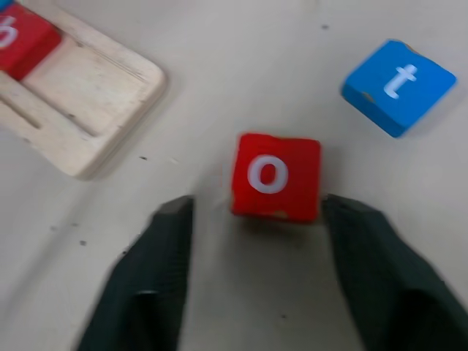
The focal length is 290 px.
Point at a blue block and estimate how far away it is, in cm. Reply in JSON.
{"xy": [397, 84], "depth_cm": 11.6}
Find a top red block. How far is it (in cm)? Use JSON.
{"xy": [28, 36], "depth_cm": 14.5}
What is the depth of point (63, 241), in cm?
12.3
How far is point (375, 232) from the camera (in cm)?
7.3
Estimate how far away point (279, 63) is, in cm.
13.8
